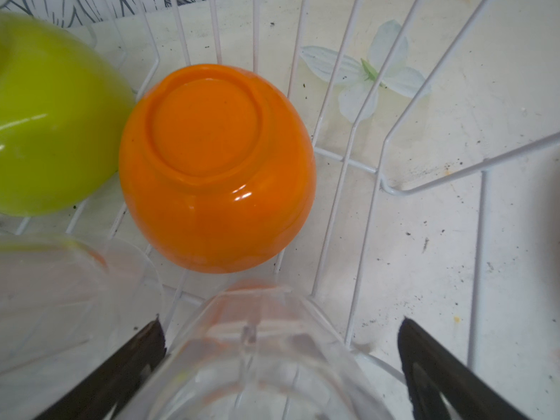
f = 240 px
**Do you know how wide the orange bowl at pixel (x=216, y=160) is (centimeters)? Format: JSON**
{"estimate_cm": 9.5}

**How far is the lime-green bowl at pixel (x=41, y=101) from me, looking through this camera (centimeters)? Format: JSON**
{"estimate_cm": 11.5}

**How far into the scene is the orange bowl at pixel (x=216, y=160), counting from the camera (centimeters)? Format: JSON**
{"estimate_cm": 10.1}

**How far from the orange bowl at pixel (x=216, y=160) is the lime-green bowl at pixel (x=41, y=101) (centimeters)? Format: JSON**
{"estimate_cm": 9.4}

